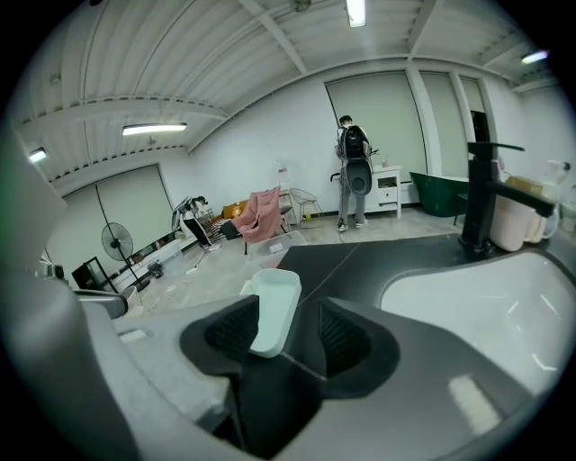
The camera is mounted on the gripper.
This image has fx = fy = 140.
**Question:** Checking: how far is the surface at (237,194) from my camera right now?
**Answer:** 3.35 m.

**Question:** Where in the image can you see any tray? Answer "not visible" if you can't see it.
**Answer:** (274,304)

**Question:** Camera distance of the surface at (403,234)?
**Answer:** 1.40 m.

